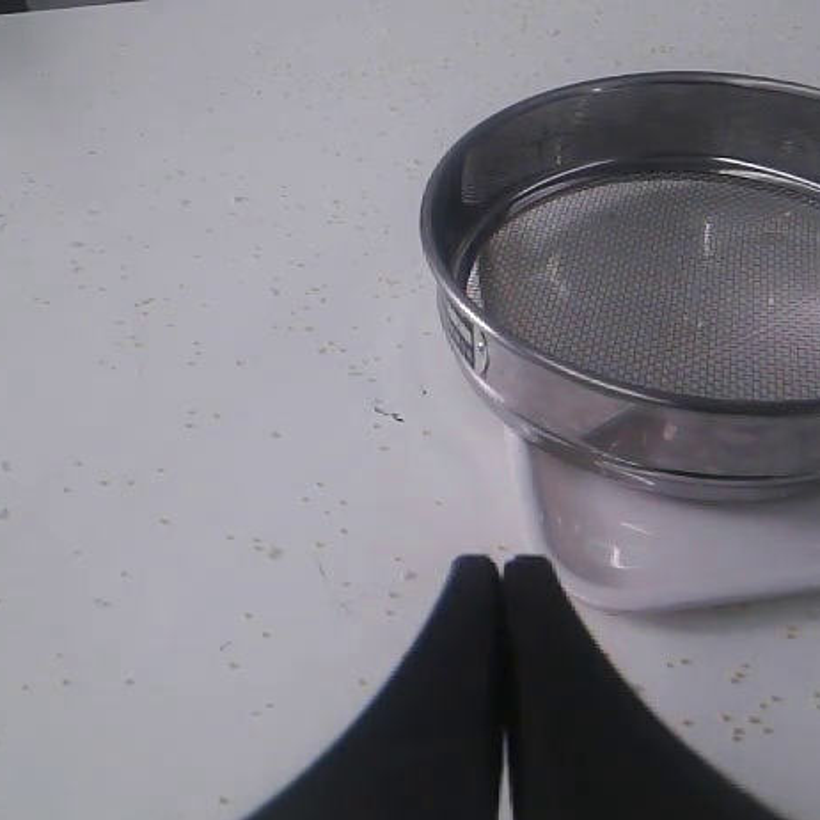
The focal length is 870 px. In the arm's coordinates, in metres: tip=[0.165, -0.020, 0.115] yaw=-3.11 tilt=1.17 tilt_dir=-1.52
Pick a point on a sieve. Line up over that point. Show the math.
Sieve: at (725, 284)
Spot straight below the gripper: below the image
Gap right in the image ≈ 0.089 m
Gap up in the image ≈ 0.217 m
Image right, in the arm's axes = (cos(yaw), sin(yaw)) = (cos(-3.11), sin(-3.11)) = (-1.000, -0.032)
Image up, in the arm's axes = (-sin(yaw), cos(yaw)) = (0.032, -1.000)
Move = gap right * image right + gap up * image up = 0.089 * (-1.000, -0.032) + 0.217 * (0.032, -1.000) = (-0.082, -0.220) m
New position = tip + move = (0.165, -0.020) + (-0.082, -0.220) = (0.083, -0.240) m
Distance to move = sqrt((-0.082)^2 + (-0.220)^2) = 0.235 m
Already lined up (within 0.02 m)? 0.235 >= 0.02, so no
